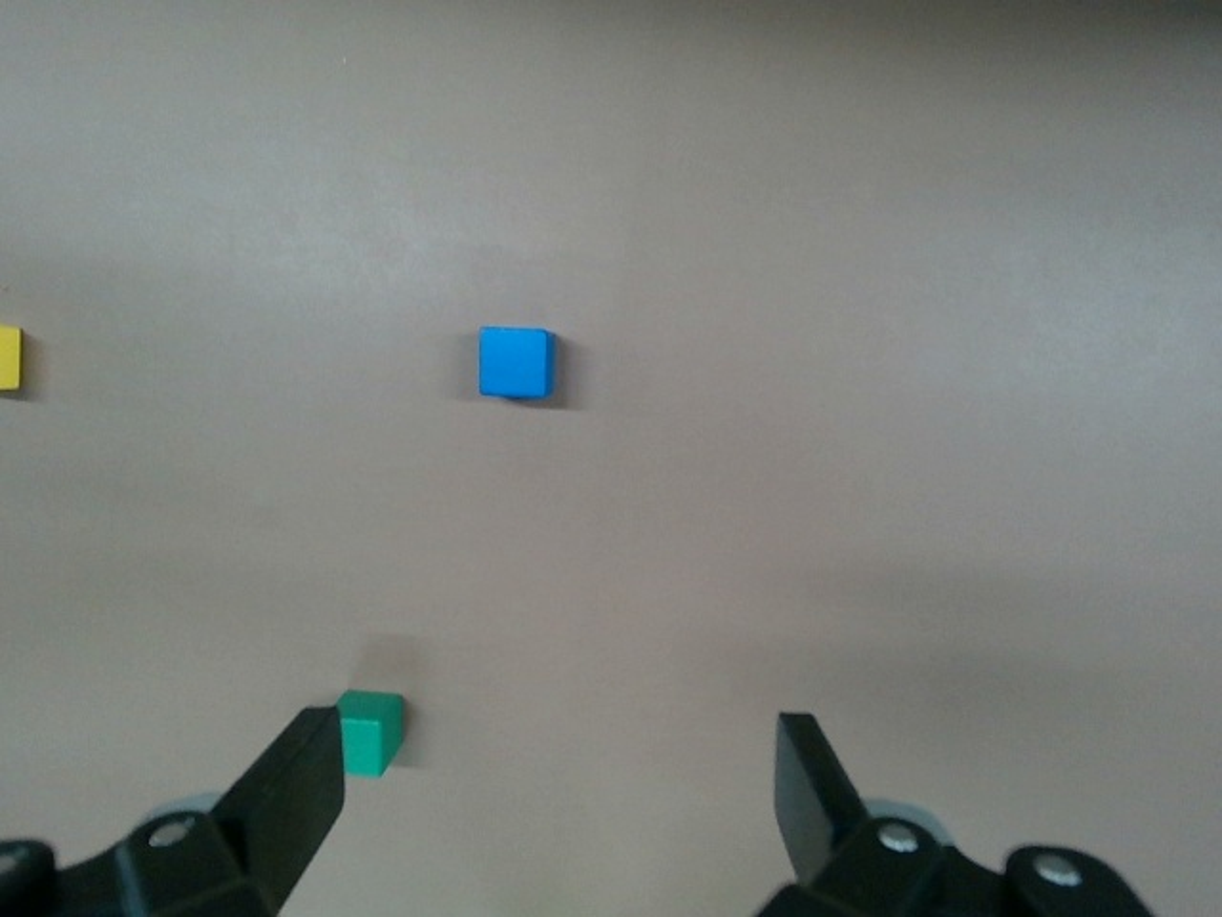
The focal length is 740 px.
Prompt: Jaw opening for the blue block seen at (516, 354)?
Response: 54 millimetres

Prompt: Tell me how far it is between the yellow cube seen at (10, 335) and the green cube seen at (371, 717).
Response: 429 millimetres

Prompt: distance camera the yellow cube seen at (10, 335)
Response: 597 millimetres

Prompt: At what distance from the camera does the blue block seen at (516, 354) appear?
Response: 546 millimetres

